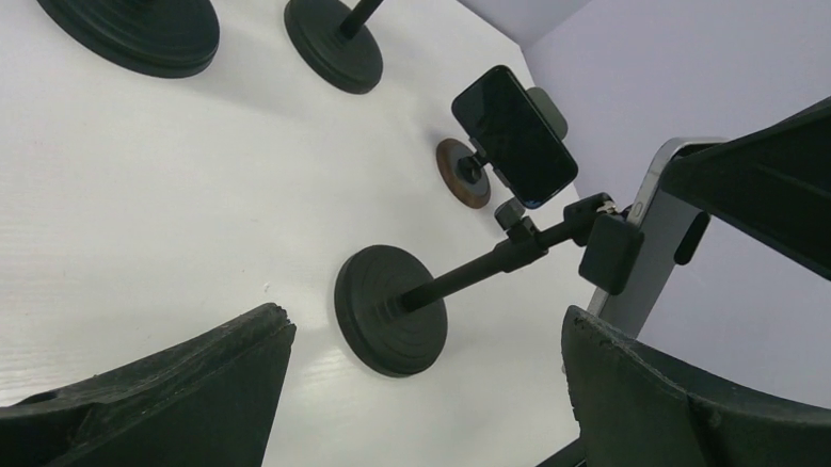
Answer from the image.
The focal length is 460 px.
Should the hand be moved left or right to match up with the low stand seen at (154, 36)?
The lateral correction needed for the low stand seen at (154, 36) is to the left.
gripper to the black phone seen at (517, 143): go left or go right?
To center on the black phone seen at (517, 143), the arm must translate right.
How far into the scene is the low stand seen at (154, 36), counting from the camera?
From the viewpoint of this photo, the low stand seen at (154, 36) is 30.9 cm away.
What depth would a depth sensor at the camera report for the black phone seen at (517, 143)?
The black phone seen at (517, 143) lies at roughly 50.1 cm from the camera.
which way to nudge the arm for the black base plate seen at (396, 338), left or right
Relative to my fingers, the black base plate seen at (396, 338) is on my left.
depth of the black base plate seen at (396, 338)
The black base plate seen at (396, 338) is at a depth of 36.8 cm.
